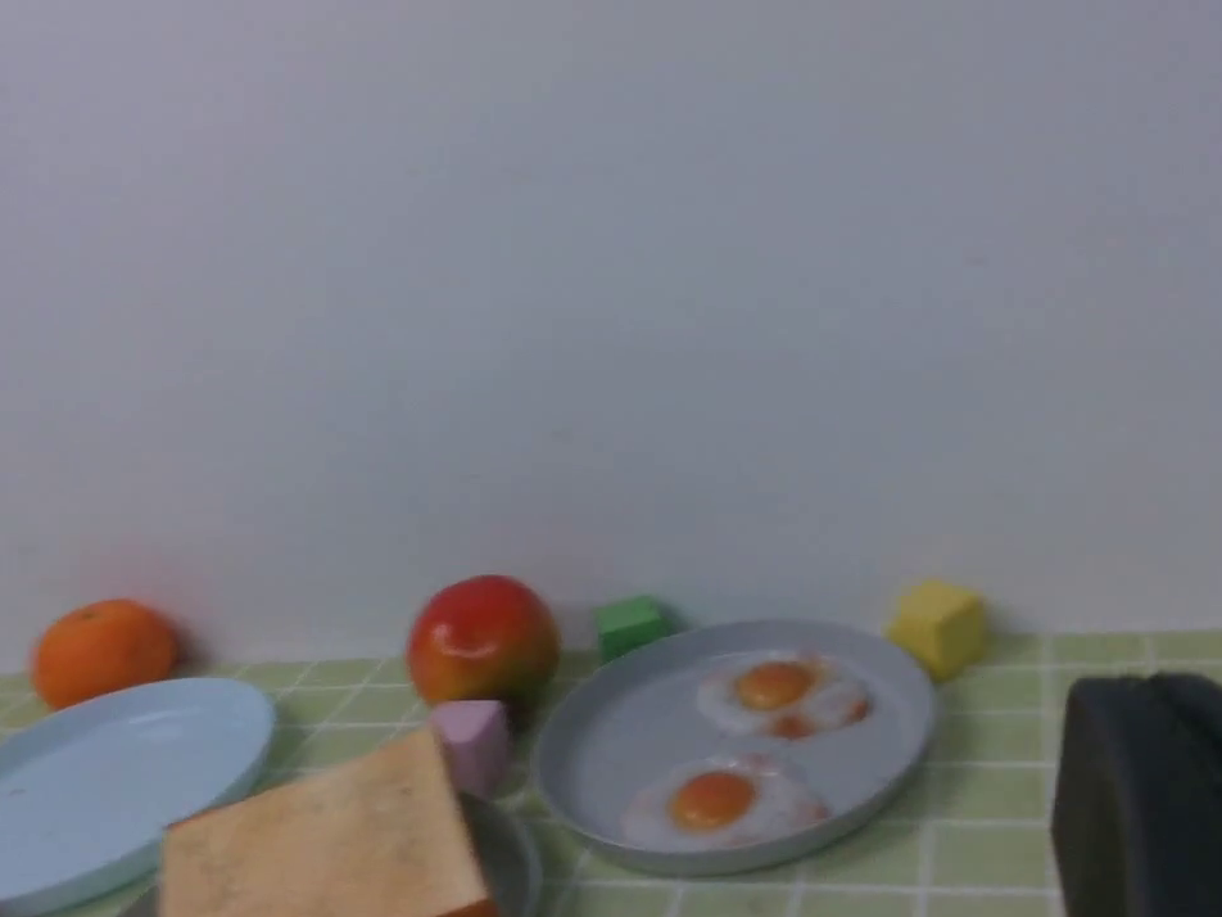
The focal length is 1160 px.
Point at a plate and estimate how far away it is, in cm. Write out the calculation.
Location: (629, 730)
Edge pixels: (536, 787), (935, 707)
Apparent size = sqrt((935 - 536)^2 + (787 - 707)^2) = 407 px
True size: about 18.4 cm
Distance = focal length * true size / apparent size = 1160 * 18.4 / 407 = 52.4 cm
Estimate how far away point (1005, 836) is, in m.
0.464
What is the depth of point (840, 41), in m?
0.513
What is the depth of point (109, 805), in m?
0.611
